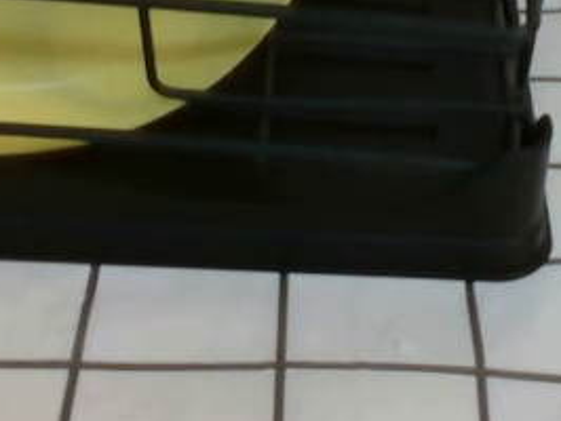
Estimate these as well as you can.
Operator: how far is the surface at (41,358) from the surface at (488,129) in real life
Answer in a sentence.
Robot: The segment joining the surface at (488,129) and the surface at (41,358) has a length of 14.4 cm.
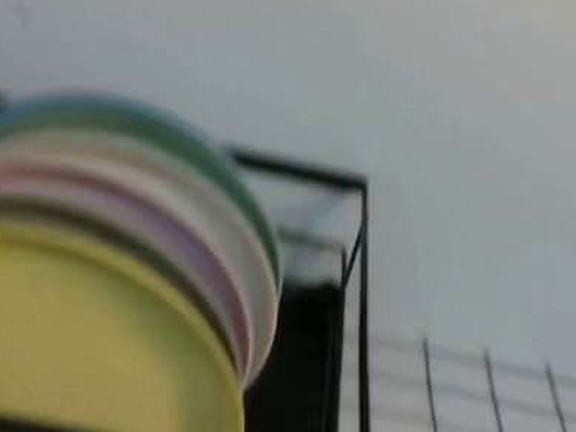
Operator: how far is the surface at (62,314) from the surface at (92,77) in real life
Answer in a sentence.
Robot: The segment joining the surface at (92,77) and the surface at (62,314) has a length of 24.3 cm.
